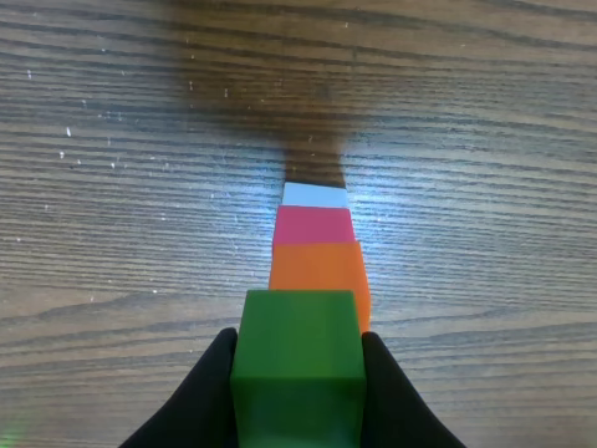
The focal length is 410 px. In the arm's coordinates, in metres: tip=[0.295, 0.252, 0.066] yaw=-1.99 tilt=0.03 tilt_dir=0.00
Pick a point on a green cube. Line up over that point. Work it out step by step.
Green cube: at (299, 378)
Where the gripper would land: (305, 353)
Offset right in the picture ≈ 0.000 m
Offset up in the picture ≈ 0.013 m, after correcting for the viewing angle (in raw pixels, the point is below the landing spot)
Picture right, in the arm's axes = (cos(yaw), sin(yaw)) = (cos(-1.99), sin(-1.99)) = (-0.407, -0.913)
Picture up, in the arm's axes = (-sin(yaw), cos(yaw)) = (0.913, -0.407)
Move = offset right * picture right + offset up * picture up = 0.000 * (-0.407, -0.913) + 0.013 * (0.913, -0.407) = (0.012, -0.005) m
Target = tip + move = (0.295, 0.252) + (0.012, -0.005) = (0.307, 0.247) m
Length of the move = sqrt(0.012^2 + (-0.005)^2) = 0.013 m
Lined up before the move (within 0.02 m)? 0.013 < 0.02, so yes
